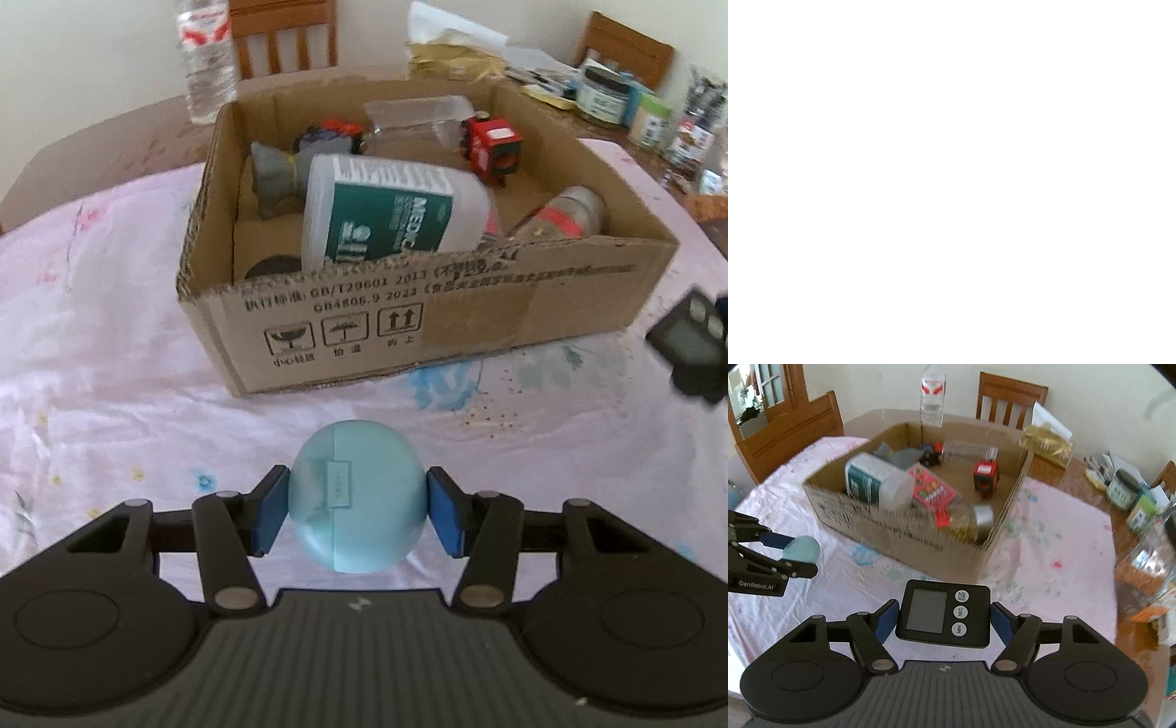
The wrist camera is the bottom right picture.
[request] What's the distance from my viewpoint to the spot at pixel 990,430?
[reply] Maybe 51.0 cm.
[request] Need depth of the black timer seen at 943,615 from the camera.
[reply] I'd estimate 11.9 cm.
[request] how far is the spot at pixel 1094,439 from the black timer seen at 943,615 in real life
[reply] Best guess: 137.3 cm.
